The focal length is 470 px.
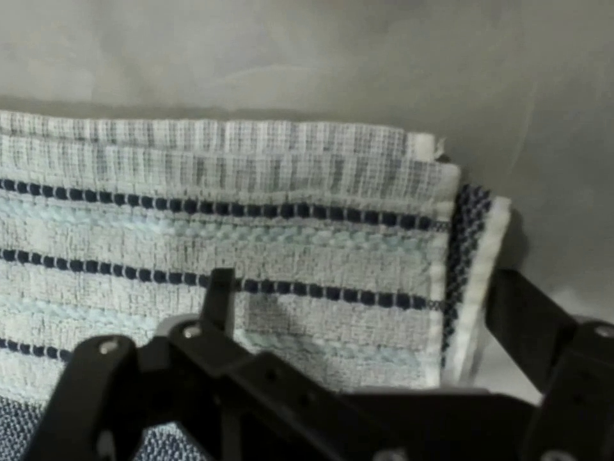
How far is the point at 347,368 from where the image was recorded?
0.173 meters

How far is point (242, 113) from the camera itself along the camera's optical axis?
177 millimetres

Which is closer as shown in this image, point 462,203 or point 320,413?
point 320,413

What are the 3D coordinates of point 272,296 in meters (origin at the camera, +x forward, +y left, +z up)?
(0.171, 0.013, -0.024)

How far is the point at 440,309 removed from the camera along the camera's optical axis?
6.46 inches

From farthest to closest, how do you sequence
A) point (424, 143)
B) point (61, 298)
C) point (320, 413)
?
point (61, 298) → point (424, 143) → point (320, 413)

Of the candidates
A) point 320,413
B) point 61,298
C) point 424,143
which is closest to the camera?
point 320,413

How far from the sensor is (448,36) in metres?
0.162

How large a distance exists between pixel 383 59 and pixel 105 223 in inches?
4.68

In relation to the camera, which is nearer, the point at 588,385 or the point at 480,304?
the point at 588,385

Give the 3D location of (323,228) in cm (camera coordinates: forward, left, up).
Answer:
(16.4, -0.6, 0.1)

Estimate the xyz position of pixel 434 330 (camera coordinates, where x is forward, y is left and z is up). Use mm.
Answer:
(166, -44, -35)

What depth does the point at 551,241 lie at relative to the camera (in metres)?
0.171

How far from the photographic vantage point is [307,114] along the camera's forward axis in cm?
17.4

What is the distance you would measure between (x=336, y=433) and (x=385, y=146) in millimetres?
107

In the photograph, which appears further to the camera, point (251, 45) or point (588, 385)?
point (251, 45)

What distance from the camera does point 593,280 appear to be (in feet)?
0.564

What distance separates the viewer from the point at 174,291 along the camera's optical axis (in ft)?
0.576

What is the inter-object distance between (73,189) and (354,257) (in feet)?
0.355

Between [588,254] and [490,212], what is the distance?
0.134ft

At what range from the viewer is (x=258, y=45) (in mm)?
172

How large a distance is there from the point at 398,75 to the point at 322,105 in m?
0.028

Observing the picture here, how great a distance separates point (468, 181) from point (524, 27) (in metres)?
0.052
